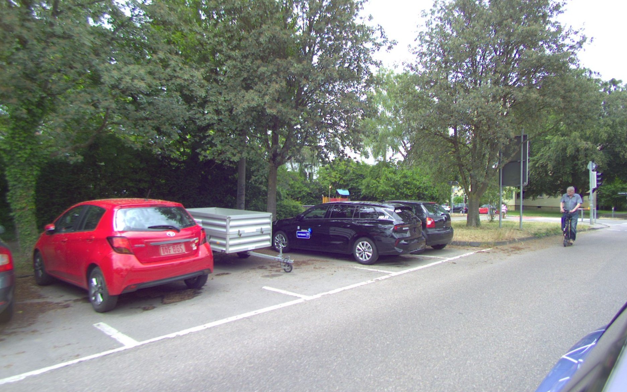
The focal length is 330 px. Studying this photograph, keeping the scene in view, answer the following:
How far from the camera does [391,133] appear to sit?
87.2ft

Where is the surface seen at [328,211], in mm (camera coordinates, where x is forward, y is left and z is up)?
(8665, -383, -380)

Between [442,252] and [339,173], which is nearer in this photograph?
[442,252]

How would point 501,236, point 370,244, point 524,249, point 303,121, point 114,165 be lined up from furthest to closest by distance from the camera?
point 114,165, point 501,236, point 524,249, point 303,121, point 370,244

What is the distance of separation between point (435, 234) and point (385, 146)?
57.9ft

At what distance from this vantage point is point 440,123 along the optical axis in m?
11.9

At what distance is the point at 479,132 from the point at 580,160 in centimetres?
3683

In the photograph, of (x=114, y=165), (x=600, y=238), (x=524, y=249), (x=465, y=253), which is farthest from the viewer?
(x=114, y=165)

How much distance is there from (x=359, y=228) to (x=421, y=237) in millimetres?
1534

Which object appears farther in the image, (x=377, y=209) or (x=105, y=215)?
(x=377, y=209)

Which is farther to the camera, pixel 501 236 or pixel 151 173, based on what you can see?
pixel 151 173

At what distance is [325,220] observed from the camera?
8.47 metres

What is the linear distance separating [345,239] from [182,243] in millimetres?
4219

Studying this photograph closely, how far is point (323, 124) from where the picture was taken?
10.4 metres

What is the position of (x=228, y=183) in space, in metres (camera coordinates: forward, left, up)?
(16.02, 4.14, 0.56)

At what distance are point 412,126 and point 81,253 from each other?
11.9m

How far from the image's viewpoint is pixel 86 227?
17.2ft

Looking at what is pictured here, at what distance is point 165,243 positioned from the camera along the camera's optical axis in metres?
4.79

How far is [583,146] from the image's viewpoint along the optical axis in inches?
1466

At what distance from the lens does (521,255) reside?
8.70 meters

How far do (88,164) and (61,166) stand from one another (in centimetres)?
80

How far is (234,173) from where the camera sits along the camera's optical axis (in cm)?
1635

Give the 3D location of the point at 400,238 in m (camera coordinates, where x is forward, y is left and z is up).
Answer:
(7.38, -1.91, -0.90)
